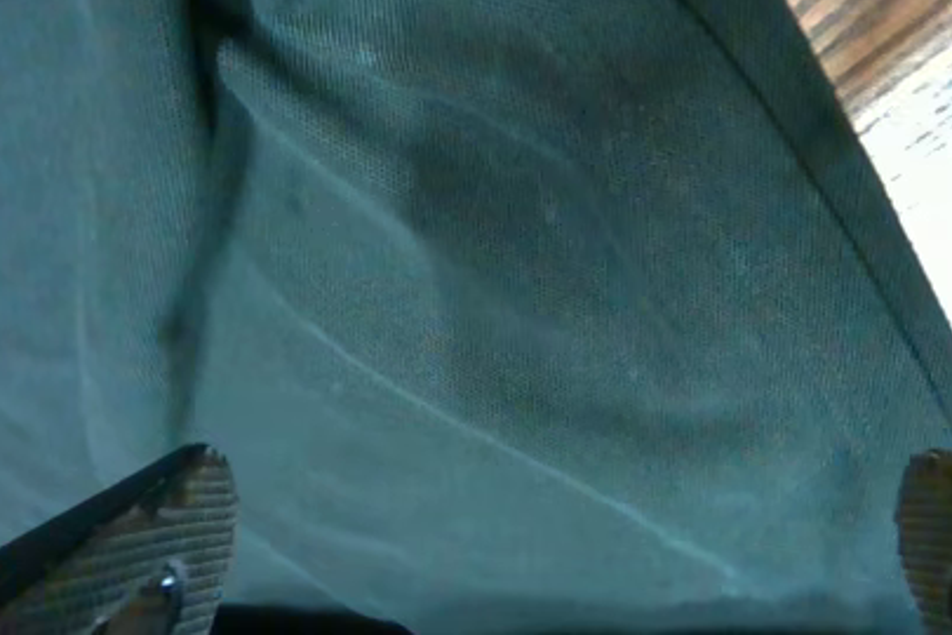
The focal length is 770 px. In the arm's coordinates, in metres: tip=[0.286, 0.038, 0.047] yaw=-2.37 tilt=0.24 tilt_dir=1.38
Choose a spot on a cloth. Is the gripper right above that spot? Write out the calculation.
Cloth: at (525, 186)
Spot straight below the gripper: (626, 235)
Offset right in the picture ~ -0.019 m
Offset up in the picture ~ 0.009 m
Picture right, in the arm's axes = (cos(yaw), sin(yaw)) = (cos(-2.37), sin(-2.37)) = (-0.717, -0.697)
Picture up, in the arm's axes = (-sin(yaw), cos(yaw)) = (0.697, -0.717)
Move = offset right * picture right + offset up * picture up = -0.019 * (-0.717, -0.697) + 0.009 * (0.697, -0.717) = (0.020, 0.007) m
Target = tip + move = (0.286, 0.038) + (0.020, 0.007) = (0.306, 0.045) m
Distance to move = sqrt(0.020**2 + 0.007**2) = 0.021 m
Lined up (within 0.02 m)? 0.021 >= 0.02, so no
